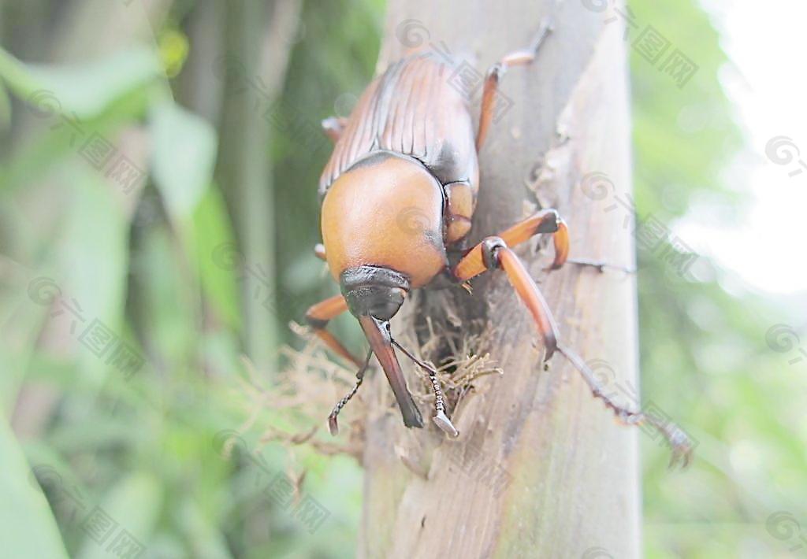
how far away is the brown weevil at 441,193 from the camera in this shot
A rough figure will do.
10 centimetres
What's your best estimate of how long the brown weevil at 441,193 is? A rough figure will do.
4 centimetres
